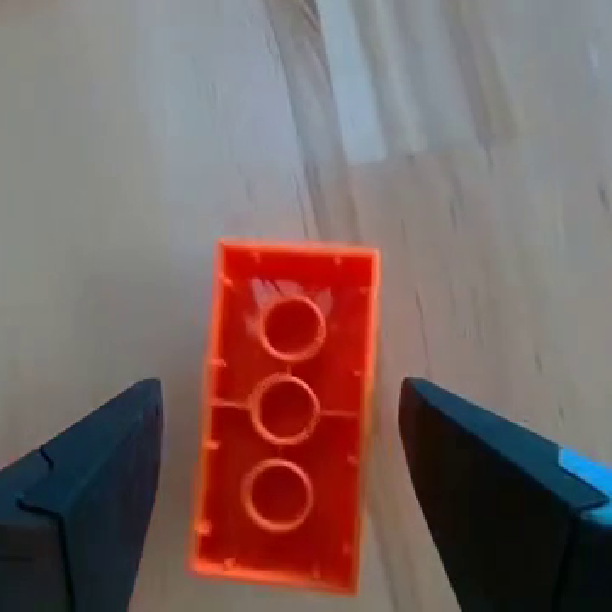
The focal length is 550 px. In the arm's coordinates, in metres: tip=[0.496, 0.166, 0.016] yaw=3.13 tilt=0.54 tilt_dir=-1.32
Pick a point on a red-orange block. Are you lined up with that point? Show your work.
Red-orange block: at (286, 437)
Spot straight below the gripper: (287, 400)
Gap right in the picture ≈ 0.000 m
Gap up in the picture ≈ -0.006 m
Picture right, in the arm's axes = (cos(yaw), sin(yaw)) = (cos(3.13), sin(3.13)) = (-1.000, 0.012)
Picture up, in the arm's axes = (-sin(yaw), cos(yaw)) = (-0.012, -1.000)
Move = gap right × picture right + gap up × picture up = 0.000 × (-1.000, 0.012) + (-0.006) × (-0.012, -1.000) = (0.000, 0.006) m
Goal = tip + move = (0.496, 0.166) + (0.000, 0.006) = (0.496, 0.172) m
Distance to move = √(0.000² + 0.006²) = 0.006 m
Lined up (within 0.02 m)? 0.006 < 0.02, so yes
